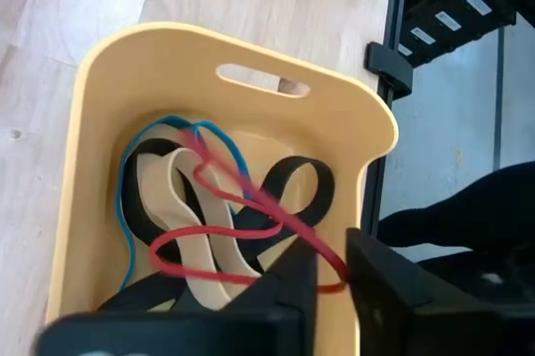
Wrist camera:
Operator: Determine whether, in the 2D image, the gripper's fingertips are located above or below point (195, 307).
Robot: above
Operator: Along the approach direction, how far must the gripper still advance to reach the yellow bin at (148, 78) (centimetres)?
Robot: 4.4 centimetres
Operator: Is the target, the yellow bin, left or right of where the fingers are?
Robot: left
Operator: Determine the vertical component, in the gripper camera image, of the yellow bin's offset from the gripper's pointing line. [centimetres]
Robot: up 5.0 centimetres
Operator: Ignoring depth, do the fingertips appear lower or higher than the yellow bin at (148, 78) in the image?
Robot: lower
